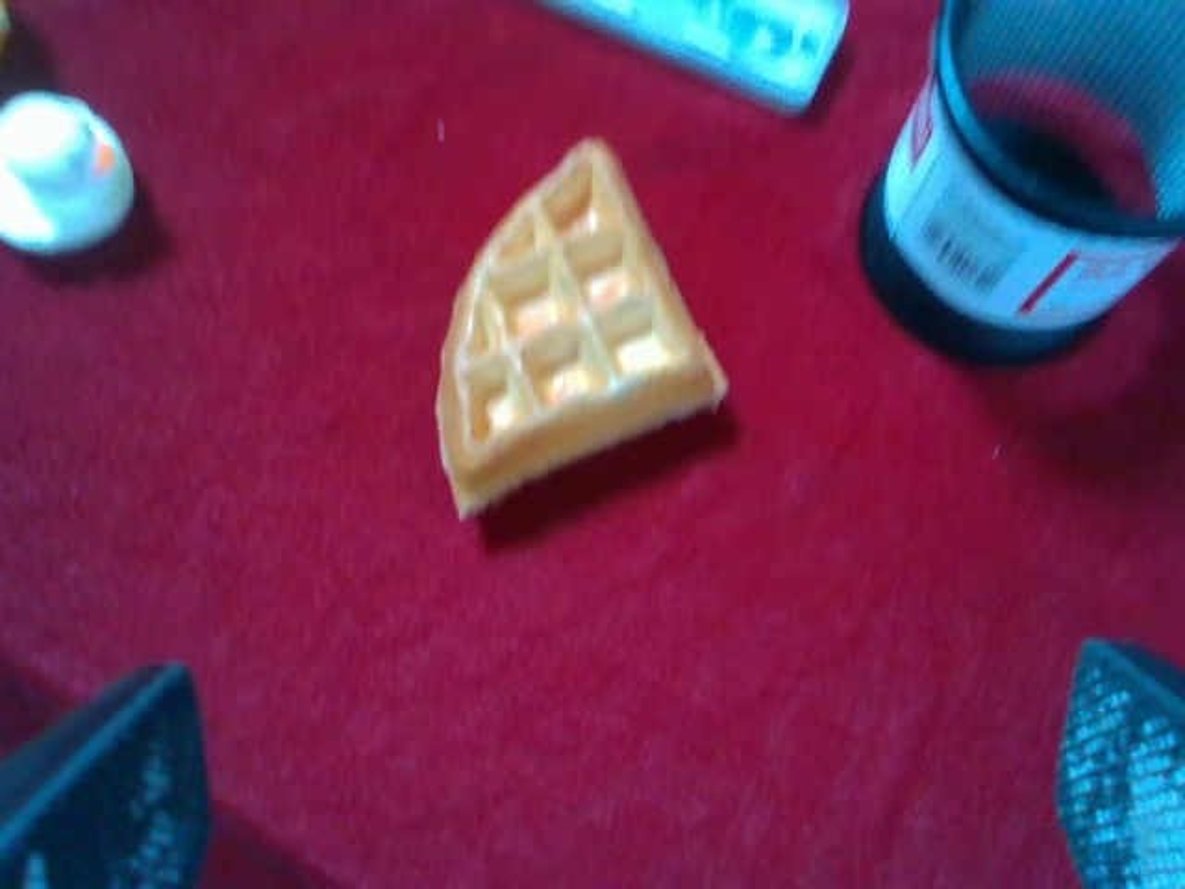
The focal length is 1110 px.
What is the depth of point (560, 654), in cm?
31.8
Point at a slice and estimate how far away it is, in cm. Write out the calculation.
Pixel: (574, 352)
Endpoints: (441, 365), (665, 267)
Apparent span = sqrt((665 - 441)**2 + (365 - 267)**2) = 244 px
True span ~ 7.0 cm
Distance = focal length * true span / apparent span = 1110 * 7.0 / 244 = 31.8 cm
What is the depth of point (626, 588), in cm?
32.3
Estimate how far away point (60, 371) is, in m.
0.342
